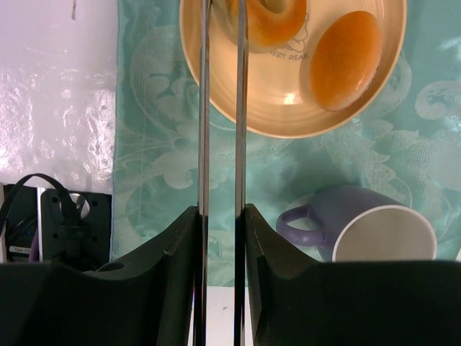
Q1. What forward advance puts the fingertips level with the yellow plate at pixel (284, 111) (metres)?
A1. about 0.146 metres

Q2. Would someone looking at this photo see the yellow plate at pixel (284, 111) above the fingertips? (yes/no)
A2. yes

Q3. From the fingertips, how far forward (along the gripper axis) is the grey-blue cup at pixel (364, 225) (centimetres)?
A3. about 6.6 centimetres

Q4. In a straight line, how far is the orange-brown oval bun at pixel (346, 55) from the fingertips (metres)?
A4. about 0.176 metres

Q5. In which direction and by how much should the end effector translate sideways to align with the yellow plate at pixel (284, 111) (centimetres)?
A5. right 5.7 centimetres

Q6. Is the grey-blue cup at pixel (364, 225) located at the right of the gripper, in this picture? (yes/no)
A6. yes

